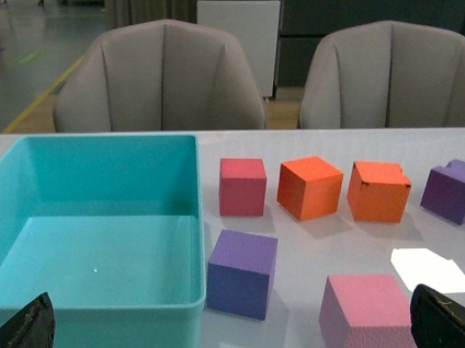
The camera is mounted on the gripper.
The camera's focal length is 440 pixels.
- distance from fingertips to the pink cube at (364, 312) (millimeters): 284
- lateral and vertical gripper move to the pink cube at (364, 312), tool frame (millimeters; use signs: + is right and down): 136, 180
